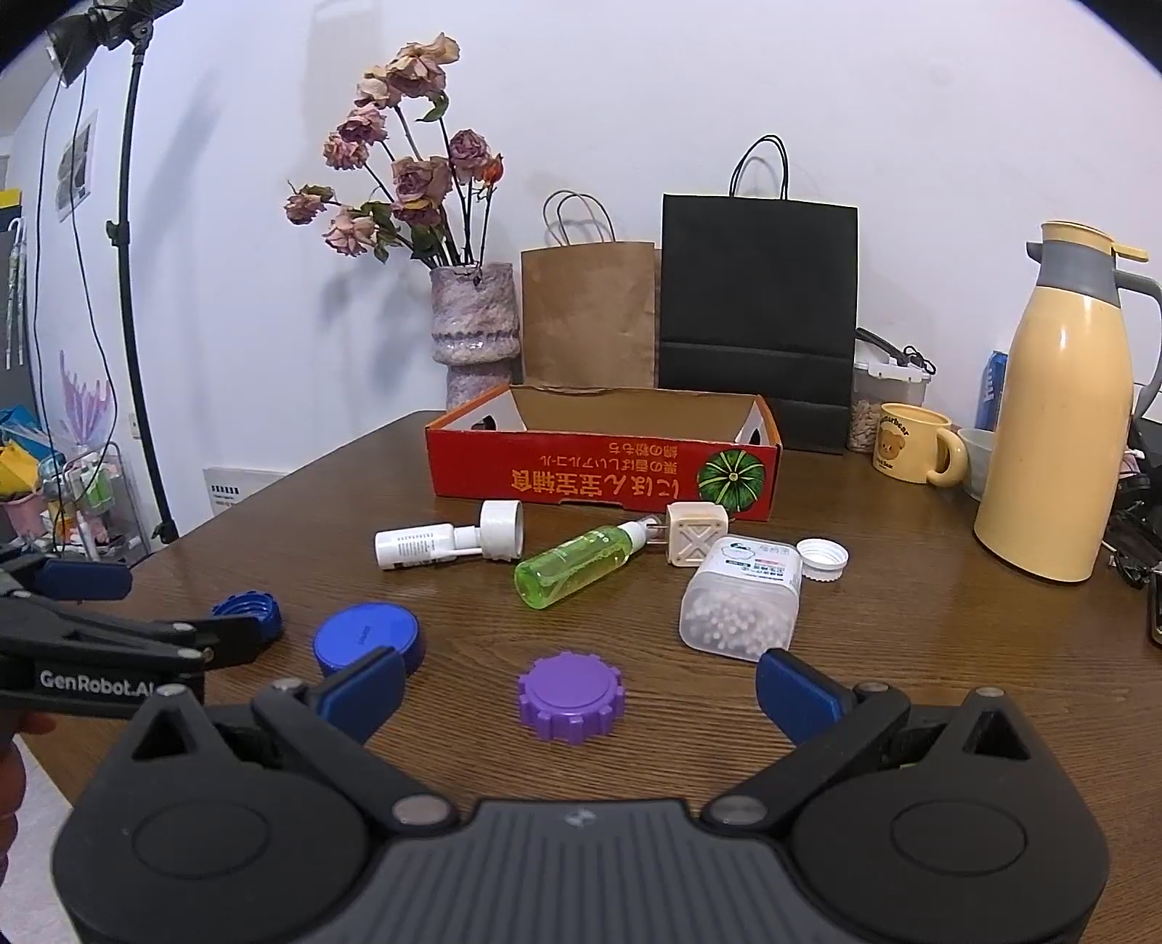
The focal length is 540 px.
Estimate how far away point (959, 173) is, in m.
0.53
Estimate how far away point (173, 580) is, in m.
0.38
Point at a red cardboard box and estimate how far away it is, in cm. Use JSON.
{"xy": [639, 450], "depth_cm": 46.4}
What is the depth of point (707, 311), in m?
0.64
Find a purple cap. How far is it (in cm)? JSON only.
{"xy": [571, 699], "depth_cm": 25.1}
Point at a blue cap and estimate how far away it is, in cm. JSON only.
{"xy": [361, 627], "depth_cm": 30.1}
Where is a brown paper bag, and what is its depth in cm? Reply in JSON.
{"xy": [587, 296], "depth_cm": 72.1}
